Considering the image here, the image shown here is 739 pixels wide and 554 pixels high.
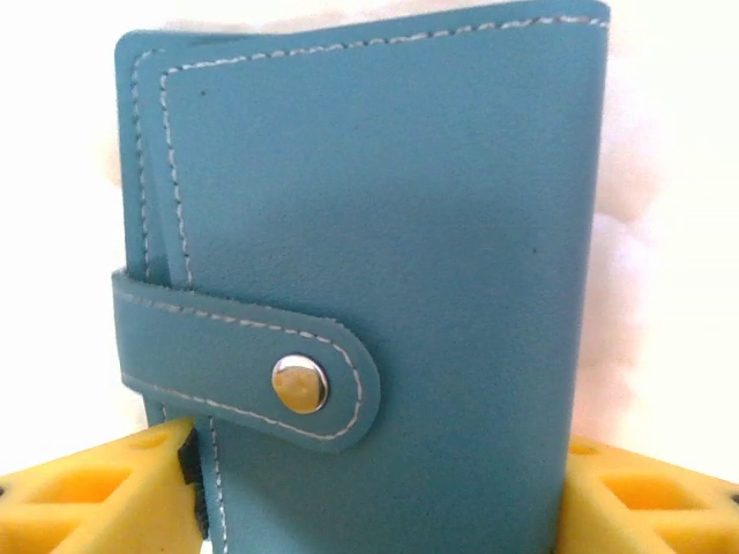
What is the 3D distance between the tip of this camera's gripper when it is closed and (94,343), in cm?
6.2

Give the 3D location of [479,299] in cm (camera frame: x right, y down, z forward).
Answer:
(1.6, 0.2, 6.1)

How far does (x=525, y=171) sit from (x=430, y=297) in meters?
0.020

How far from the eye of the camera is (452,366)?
6.3cm

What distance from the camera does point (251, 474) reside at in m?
0.080

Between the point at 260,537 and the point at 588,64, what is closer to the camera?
the point at 588,64

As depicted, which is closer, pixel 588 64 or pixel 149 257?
pixel 588 64

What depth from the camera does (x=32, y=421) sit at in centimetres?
10.1

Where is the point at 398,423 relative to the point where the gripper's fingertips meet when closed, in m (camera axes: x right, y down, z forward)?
(0.005, -0.013, -0.026)

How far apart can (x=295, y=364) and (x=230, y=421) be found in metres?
0.017

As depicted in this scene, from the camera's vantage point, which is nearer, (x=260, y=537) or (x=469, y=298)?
(x=469, y=298)

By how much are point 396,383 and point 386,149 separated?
0.033 m

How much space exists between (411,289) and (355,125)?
0.024 meters

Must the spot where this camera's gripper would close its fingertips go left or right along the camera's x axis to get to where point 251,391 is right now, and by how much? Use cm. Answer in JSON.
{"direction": "left", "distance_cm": 1.8}

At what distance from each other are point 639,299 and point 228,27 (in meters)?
0.093

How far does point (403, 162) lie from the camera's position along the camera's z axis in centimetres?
6.0

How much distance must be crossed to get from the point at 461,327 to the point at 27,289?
9.0 cm

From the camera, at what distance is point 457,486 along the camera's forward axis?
67 mm

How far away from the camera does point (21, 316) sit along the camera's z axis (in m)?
0.096

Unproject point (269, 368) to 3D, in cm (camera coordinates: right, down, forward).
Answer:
(-1.4, 1.4, 7.0)

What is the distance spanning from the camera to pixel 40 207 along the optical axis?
91mm

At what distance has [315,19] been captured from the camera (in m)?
0.081

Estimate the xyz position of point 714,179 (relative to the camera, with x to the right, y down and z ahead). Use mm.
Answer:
(65, -19, 82)

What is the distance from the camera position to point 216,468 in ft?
0.269
